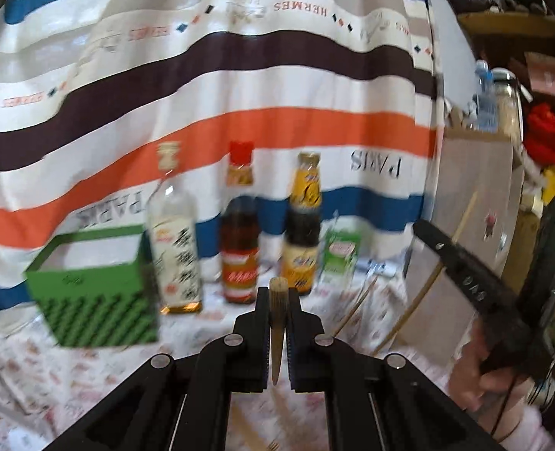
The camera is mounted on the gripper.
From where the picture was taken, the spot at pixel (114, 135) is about 24.5 centimeters away.
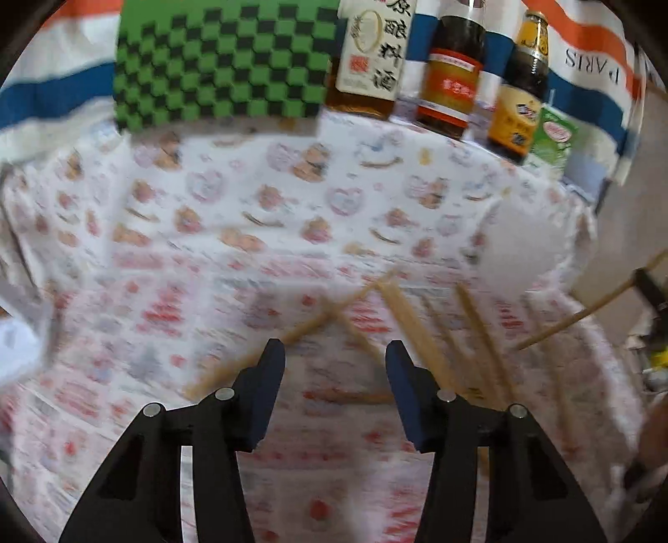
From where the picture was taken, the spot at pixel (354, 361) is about 17.8 centimeters away.
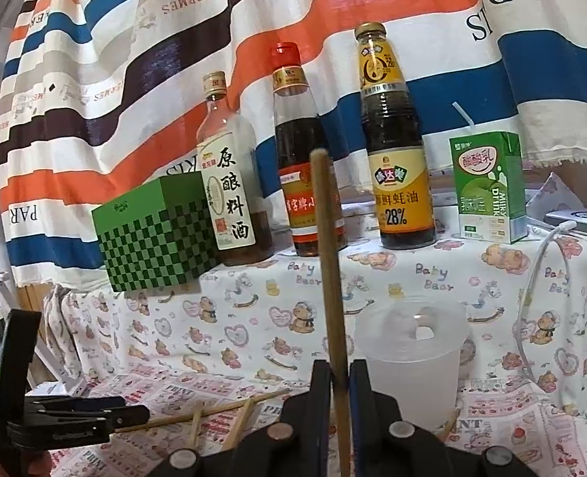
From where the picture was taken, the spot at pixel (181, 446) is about 26.3 centimeters away.
